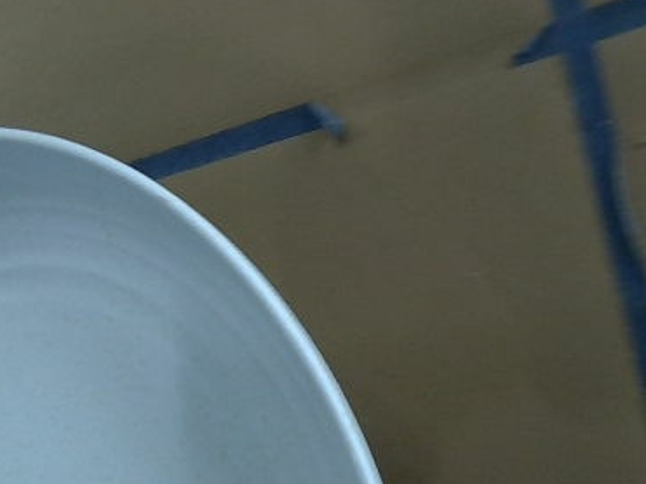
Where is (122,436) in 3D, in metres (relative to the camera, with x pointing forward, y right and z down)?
(0.201, -0.050, 0.048)

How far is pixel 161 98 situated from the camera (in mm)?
308

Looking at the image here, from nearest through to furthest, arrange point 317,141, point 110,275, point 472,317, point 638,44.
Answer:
1. point 110,275
2. point 638,44
3. point 472,317
4. point 317,141

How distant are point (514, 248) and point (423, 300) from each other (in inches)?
1.35

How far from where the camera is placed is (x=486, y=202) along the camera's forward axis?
25.1cm

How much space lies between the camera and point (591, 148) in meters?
0.237

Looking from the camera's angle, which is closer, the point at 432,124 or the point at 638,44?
the point at 638,44

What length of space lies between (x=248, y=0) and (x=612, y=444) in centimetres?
19.2

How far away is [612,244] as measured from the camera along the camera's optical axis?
0.235 metres

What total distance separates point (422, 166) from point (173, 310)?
0.103 m

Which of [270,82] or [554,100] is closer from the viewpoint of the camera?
[554,100]

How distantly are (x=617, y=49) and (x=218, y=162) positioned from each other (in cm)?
14.2

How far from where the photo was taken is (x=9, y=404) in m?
0.212

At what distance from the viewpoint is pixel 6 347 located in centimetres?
21.3

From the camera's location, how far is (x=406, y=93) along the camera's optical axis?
10.34 inches

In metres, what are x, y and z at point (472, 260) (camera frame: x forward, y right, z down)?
(0.254, 0.047, 0.006)

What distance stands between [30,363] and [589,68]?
0.177 m

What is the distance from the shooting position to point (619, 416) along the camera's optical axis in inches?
9.23

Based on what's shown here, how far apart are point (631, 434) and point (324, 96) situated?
5.73 inches

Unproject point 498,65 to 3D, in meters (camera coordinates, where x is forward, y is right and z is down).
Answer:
(0.249, 0.054, -0.055)

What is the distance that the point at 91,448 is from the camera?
0.667ft

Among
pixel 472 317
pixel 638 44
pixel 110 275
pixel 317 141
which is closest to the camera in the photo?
pixel 110 275

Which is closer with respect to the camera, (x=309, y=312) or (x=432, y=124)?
(x=432, y=124)
